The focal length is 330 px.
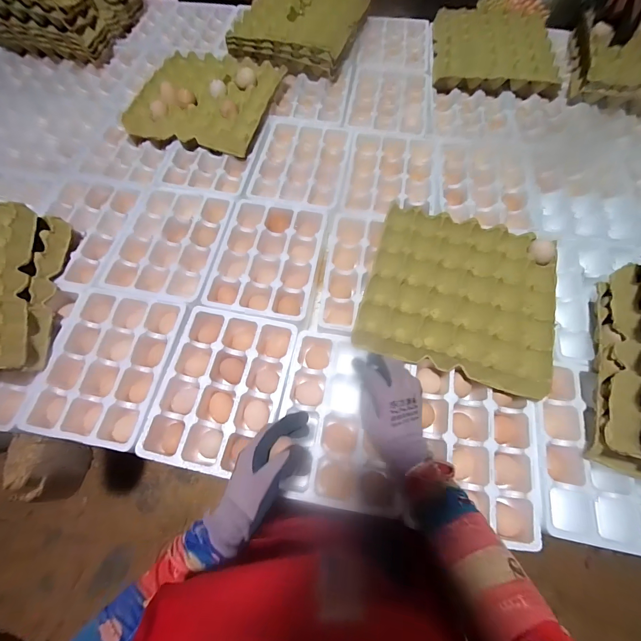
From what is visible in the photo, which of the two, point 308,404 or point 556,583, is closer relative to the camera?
point 308,404

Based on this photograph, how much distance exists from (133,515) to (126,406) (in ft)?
3.119

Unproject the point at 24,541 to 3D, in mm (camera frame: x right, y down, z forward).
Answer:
(-986, 737, 1097)

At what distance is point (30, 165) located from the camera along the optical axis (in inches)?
28.50

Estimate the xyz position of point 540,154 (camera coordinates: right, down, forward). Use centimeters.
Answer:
(46.5, -35.0, 69.7)

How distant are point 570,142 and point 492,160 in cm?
19.3

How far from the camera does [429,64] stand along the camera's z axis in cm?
83.7

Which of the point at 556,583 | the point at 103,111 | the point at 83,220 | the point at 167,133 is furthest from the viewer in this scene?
the point at 556,583

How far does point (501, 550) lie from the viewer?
0.325 meters

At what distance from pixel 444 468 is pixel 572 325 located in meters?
0.370

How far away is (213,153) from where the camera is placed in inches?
28.17

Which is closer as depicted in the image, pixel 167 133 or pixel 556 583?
pixel 167 133

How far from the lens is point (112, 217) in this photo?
654mm

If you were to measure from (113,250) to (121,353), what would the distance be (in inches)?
7.68

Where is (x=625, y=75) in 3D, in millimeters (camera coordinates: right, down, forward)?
(649, -522, 702)

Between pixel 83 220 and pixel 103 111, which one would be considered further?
pixel 103 111

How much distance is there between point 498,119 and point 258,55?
0.601 m

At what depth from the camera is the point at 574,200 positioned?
25.40 inches

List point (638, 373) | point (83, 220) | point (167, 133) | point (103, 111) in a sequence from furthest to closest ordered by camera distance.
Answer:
point (103, 111) → point (167, 133) → point (83, 220) → point (638, 373)

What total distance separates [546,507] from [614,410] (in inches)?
6.09

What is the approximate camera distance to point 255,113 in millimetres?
714

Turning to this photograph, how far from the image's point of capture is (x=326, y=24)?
2.609 feet

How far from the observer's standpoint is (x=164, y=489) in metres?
1.188
